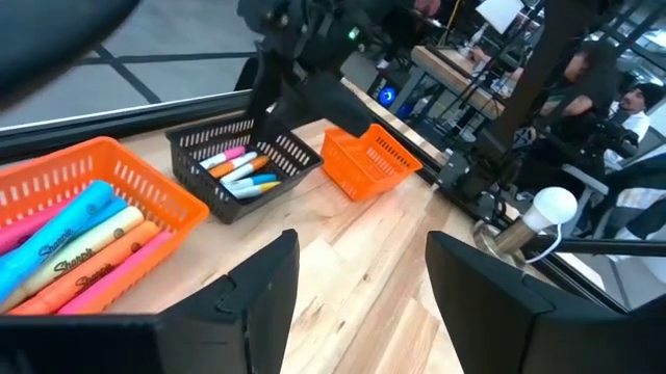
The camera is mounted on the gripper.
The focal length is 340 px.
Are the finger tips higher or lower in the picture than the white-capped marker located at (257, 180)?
lower
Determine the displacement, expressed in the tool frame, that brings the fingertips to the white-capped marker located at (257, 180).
left by 4.1 in, down by 2.8 in, forward by 11.3 in
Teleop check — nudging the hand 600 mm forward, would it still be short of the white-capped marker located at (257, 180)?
no
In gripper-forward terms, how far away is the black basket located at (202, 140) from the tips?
10.8 in
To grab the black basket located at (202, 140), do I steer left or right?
left
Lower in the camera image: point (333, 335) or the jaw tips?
point (333, 335)
